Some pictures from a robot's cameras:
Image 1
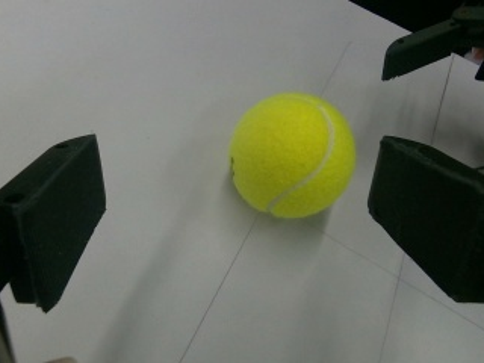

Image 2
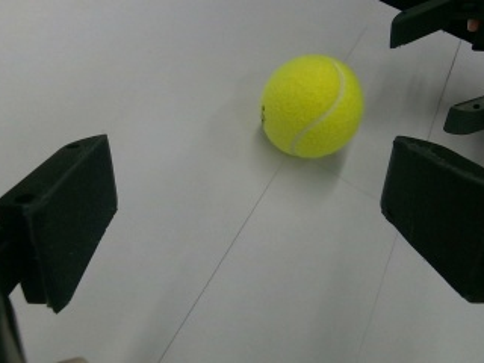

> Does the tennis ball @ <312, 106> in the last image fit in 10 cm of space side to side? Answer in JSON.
{"answer": true}
